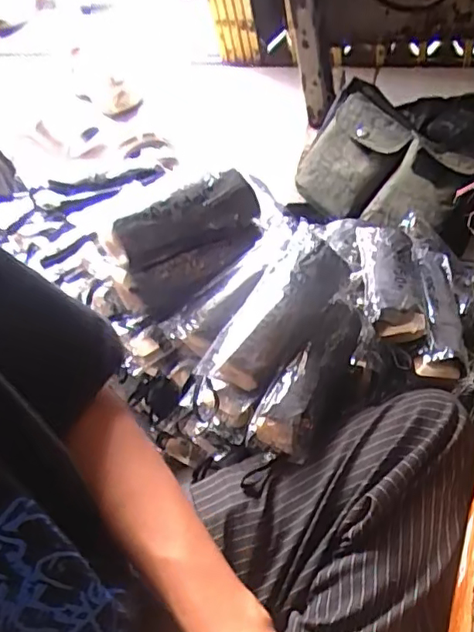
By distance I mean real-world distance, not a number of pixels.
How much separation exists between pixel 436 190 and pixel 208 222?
0.354m

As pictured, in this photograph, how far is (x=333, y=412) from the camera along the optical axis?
604 mm

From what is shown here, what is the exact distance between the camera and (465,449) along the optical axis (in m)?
0.489

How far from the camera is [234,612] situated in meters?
0.311

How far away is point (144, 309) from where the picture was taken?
0.639 metres

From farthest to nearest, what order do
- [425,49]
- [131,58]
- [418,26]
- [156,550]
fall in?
1. [131,58]
2. [425,49]
3. [418,26]
4. [156,550]

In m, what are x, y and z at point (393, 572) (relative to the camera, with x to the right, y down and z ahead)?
(0.135, 0.223, 0.444)

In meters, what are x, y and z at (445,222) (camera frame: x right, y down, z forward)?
(0.298, -0.128, 0.787)

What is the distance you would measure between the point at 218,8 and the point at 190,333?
0.855m

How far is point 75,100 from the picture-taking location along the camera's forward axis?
1.282m

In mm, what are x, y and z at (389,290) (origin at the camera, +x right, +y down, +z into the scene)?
(167, -25, 599)

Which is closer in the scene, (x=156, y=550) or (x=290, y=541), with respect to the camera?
(x=156, y=550)

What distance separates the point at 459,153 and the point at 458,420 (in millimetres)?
446

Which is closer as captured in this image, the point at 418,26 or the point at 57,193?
the point at 57,193

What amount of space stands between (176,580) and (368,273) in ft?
1.301

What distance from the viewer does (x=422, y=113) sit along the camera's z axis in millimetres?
859

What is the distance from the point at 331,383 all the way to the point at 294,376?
4.9 centimetres

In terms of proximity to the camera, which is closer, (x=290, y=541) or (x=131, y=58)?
(x=290, y=541)

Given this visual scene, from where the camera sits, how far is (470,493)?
0.476 meters

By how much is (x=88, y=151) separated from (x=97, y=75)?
0.176 metres

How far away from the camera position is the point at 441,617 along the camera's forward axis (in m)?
0.435

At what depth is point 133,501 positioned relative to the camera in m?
0.355

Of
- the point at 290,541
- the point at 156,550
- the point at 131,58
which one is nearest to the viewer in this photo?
the point at 156,550
